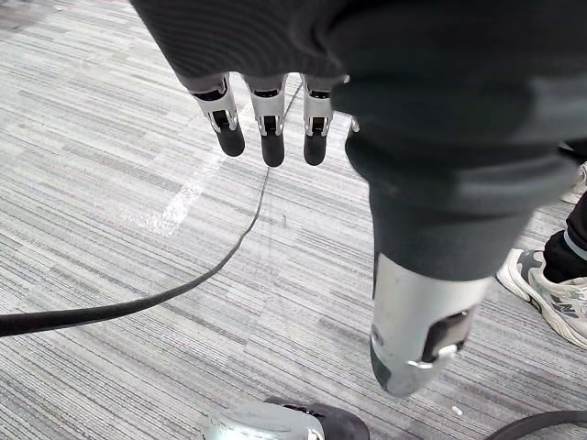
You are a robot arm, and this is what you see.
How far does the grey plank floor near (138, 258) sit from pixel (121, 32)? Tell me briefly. Roughly 1048 mm in a straight line.
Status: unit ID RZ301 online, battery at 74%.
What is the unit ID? RZ301
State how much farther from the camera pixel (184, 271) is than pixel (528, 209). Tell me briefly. Roughly 540 mm.
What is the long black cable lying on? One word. Floor
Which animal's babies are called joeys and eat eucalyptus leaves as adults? The koala
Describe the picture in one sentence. A robotic hand with dark fingertips is seen up close above a grey streaked floor, with a black cable on the left and someone's sneaker on the right.
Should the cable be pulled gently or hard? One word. Gently
